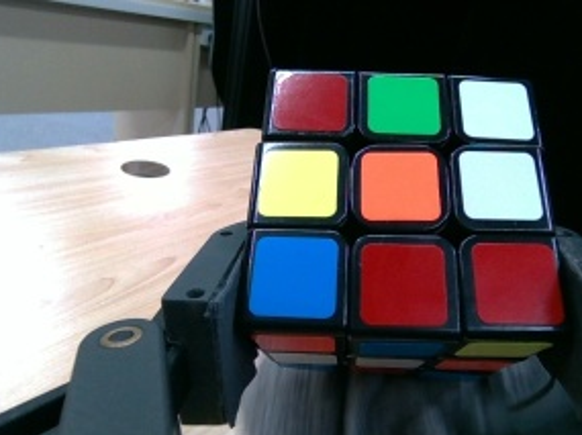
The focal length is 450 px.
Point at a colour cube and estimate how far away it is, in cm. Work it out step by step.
Pixel: (401, 264)
Endpoints: (250, 214), (554, 230)
Apparent size = √((554 − 250)² + (230 − 214)²) = 304 px
Actual size ≈ 6.0 cm
Distance from the camera = focal length × actual size ÷ apparent size = 450 × 6.0 ÷ 304 = 8.9 cm
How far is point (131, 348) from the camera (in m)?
0.068
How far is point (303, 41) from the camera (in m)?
1.346
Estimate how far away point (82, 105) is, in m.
1.523
